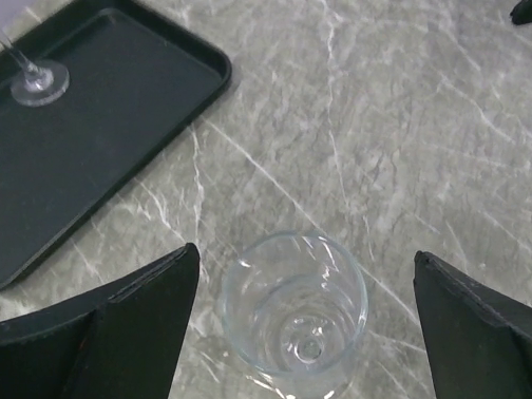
Q1. Suppose the tray at <144, 75> gets nudged to the left in the picture; would it end up more centred?
A1. no

Q2. Dragging the tray at <144, 75> to the left in the image: toward the centre or away from the centre?
A2. away from the centre

